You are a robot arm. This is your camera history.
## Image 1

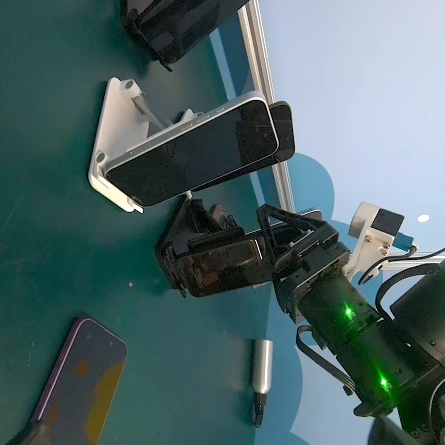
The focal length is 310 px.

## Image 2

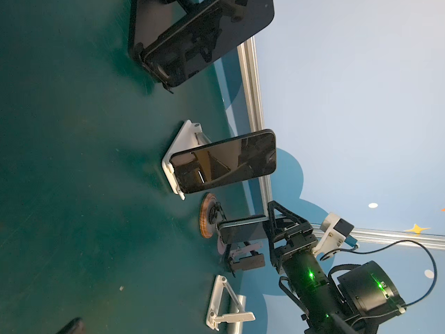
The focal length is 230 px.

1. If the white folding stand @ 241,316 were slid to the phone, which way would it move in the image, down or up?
Up.
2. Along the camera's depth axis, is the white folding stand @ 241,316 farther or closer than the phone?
Farther.
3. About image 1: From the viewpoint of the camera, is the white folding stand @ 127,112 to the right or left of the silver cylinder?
Left.
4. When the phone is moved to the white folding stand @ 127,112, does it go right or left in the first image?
Left.
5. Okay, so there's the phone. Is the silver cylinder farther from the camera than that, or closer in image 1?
Farther.
